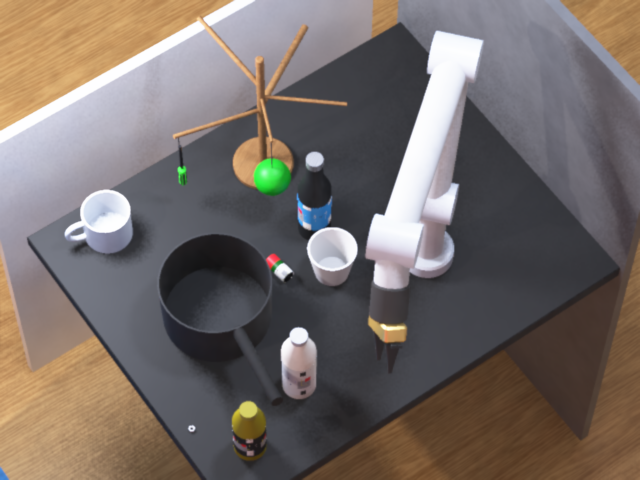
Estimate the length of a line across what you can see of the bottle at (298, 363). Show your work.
Actual size: about 5.6 cm
Edge pixels: (282, 363), (315, 363)
Apparent size = 315 - 282 = 33 px
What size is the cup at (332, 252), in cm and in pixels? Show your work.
Actual size: about 10.2 cm
Edge pixels: (332, 228), (332, 285)
Apparent size = 285 - 228 = 57 px
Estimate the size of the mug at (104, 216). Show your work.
Actual size: about 10.8 cm
Edge pixels: (93, 248), (113, 192)
Apparent size = sqrt((113 - 93)^2 + (248 - 192)^2) = 59 px
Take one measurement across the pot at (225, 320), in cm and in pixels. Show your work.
Actual size: about 18.5 cm
Edge pixels: (164, 326), (270, 316)
Apparent size = sqrt((270 - 164)^2 + (326 - 316)^2) = 106 px
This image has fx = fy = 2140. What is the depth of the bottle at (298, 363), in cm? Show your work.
Distance = focal length * actual size / apparent size = 2140 * 5.6 / 33 = 363.2 cm
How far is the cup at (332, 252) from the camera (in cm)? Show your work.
Distance = focal length * actual size / apparent size = 2140 * 10.2 / 57 = 382.9 cm
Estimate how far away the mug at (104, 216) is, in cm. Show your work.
Distance = focal length * actual size / apparent size = 2140 * 10.8 / 59 = 391.7 cm
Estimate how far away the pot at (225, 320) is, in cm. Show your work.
Distance = focal length * actual size / apparent size = 2140 * 18.5 / 106 = 373.5 cm
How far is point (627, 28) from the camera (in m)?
5.025
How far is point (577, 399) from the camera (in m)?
4.379
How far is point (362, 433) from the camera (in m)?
3.702
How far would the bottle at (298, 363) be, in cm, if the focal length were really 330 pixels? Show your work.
Distance = focal length * actual size / apparent size = 330 * 5.6 / 33 = 56.0 cm
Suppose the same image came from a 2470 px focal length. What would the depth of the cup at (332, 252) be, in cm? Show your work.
Distance = focal length * actual size / apparent size = 2470 * 10.2 / 57 = 442.0 cm
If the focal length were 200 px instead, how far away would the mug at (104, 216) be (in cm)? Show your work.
Distance = focal length * actual size / apparent size = 200 * 10.8 / 59 = 36.6 cm
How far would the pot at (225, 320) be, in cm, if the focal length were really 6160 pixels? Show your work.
Distance = focal length * actual size / apparent size = 6160 * 18.5 / 106 = 1075.1 cm
